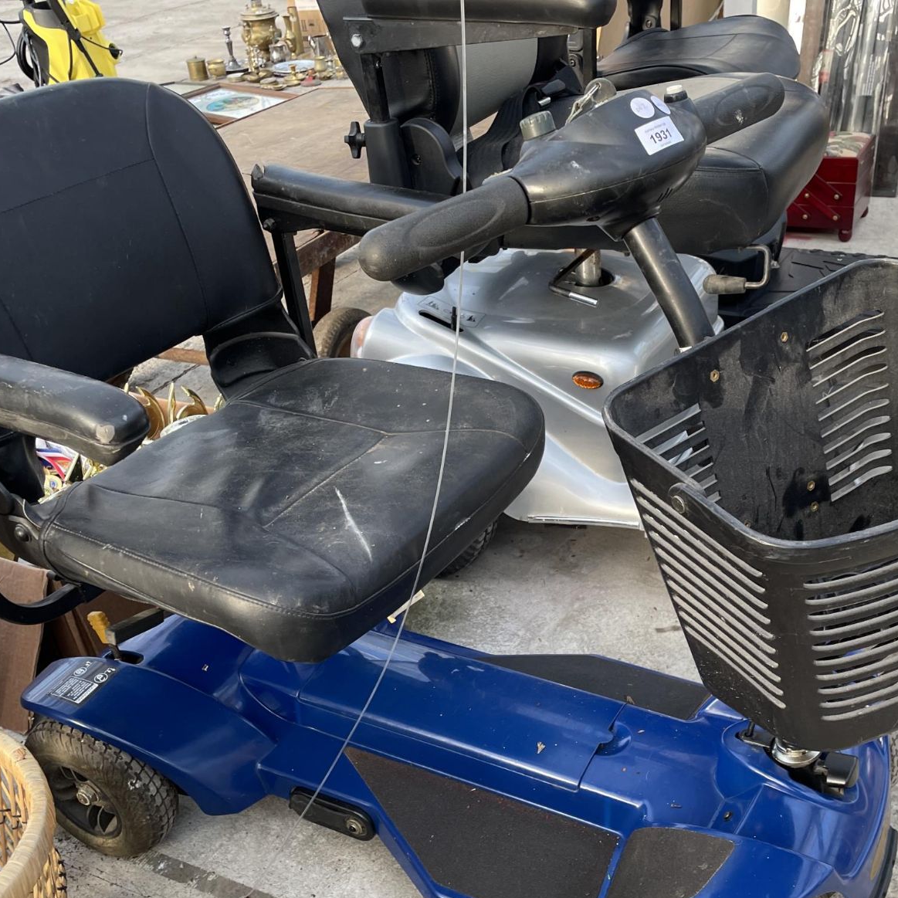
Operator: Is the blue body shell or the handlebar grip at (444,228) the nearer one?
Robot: the handlebar grip
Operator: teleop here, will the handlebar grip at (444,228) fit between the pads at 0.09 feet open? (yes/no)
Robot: no
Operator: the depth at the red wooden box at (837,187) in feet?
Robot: 10 feet
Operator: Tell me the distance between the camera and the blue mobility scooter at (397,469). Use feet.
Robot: 5 feet
